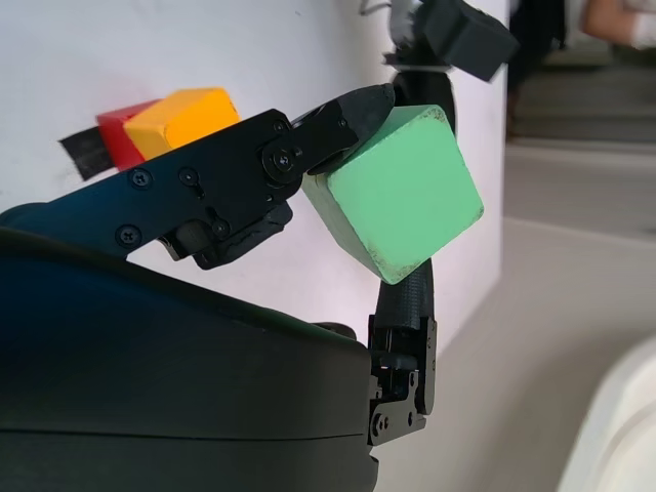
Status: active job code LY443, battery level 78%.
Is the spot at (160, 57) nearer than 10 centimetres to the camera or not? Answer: No
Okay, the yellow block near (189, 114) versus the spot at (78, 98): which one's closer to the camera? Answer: yellow block near (189, 114)
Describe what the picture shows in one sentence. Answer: A black robotic gripper holds a light green block above a white surface, with a yellow-orange block and a red block nearby.
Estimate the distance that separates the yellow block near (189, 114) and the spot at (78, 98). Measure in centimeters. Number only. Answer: 10
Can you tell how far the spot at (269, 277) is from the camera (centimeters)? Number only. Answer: 42
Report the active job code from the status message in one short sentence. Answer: The active job code is LY443.
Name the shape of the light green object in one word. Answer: Cube
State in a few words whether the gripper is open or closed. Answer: Partly open, around a block
